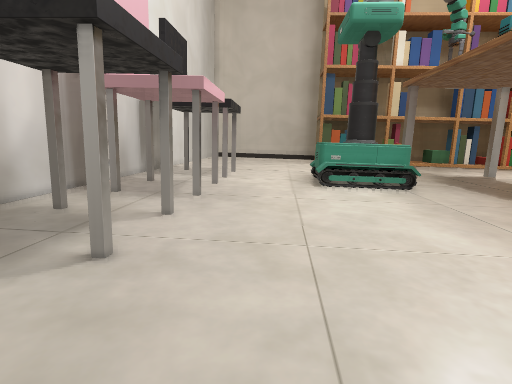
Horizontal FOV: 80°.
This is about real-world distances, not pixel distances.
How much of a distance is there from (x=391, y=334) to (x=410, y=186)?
4.689 feet

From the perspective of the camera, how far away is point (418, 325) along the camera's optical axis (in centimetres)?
41.0

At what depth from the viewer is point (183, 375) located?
0.311 metres

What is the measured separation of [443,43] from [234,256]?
3966 millimetres

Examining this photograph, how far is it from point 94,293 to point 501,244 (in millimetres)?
914

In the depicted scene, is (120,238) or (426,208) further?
(426,208)

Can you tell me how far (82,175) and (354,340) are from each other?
144.6cm

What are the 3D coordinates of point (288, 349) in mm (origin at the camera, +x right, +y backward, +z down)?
(38, -355, 184)

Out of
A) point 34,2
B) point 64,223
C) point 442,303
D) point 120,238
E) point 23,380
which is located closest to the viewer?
point 23,380

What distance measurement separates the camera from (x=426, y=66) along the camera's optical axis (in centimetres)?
307.1

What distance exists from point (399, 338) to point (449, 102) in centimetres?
395.1

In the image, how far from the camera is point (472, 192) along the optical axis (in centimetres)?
161.9

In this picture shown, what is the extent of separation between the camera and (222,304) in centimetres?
44.7

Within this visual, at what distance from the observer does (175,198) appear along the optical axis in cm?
121.5

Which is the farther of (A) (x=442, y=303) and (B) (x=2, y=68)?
(B) (x=2, y=68)

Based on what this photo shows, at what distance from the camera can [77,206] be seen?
1029 millimetres

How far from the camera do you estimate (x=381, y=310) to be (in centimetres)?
44.4

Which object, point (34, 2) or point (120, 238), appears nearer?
point (34, 2)

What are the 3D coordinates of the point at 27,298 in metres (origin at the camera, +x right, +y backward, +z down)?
(-0.335, -0.447, 0.156)

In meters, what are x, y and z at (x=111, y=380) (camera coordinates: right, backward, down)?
(-0.143, -0.302, 0.187)

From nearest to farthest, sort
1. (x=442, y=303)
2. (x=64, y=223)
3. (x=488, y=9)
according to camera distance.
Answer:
(x=442, y=303) → (x=64, y=223) → (x=488, y=9)

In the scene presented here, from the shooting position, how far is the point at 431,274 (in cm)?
57.3

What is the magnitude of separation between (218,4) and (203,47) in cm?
87.8
